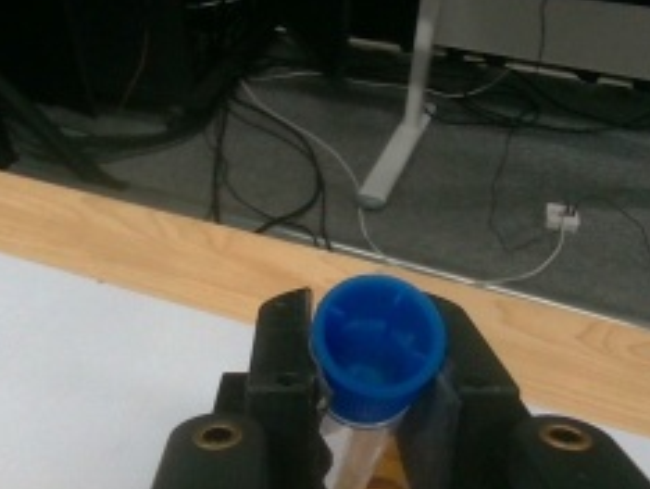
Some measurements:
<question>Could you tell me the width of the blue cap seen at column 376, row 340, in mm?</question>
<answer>Around 19mm, I'd say.</answer>
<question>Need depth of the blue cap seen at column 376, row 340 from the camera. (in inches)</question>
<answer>The camera is 3.8in from the blue cap seen at column 376, row 340.</answer>
